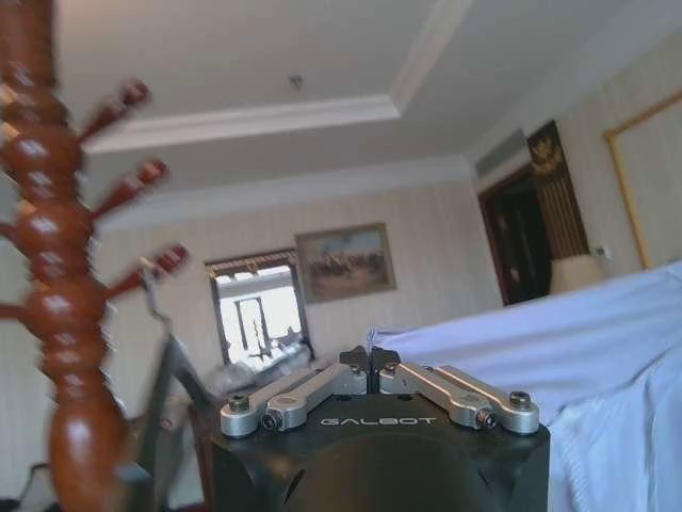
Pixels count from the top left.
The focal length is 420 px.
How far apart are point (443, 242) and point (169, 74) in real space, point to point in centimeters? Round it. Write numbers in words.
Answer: Two hundred sixty-five centimetres
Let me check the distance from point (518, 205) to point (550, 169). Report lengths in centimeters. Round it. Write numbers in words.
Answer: Ninety-five centimetres
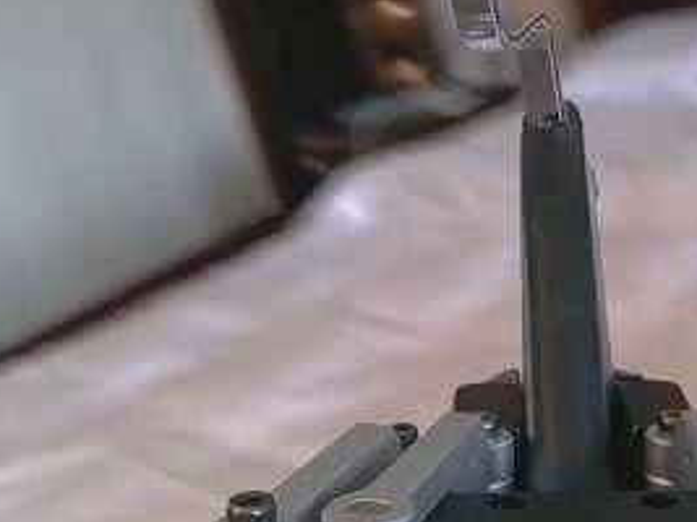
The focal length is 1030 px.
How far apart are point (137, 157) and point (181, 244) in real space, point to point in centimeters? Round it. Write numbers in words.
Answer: Thirty-six centimetres
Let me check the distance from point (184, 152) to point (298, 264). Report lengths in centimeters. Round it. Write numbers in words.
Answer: Two hundred thirty centimetres
